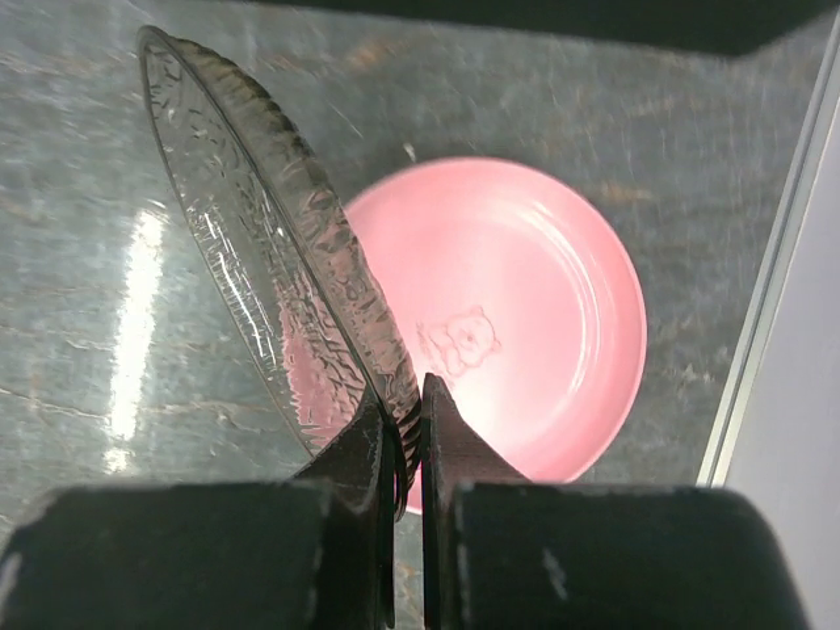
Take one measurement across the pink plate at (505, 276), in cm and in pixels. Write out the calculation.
Actual span ≈ 18.8 cm
Edge pixels: (453, 159), (589, 465)
Apparent span = √((589 − 453)² + (465 − 159)²) = 335 px
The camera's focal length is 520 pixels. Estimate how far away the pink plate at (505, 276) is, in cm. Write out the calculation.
Distance = focal length × actual span / apparent span = 520 × 18.8 / 335 = 29.2 cm
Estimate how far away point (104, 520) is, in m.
0.032
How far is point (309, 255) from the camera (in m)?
0.101
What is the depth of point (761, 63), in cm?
30.5
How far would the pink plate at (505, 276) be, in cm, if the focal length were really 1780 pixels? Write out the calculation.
Distance = focal length × actual span / apparent span = 1780 × 18.8 / 335 = 99.9 cm
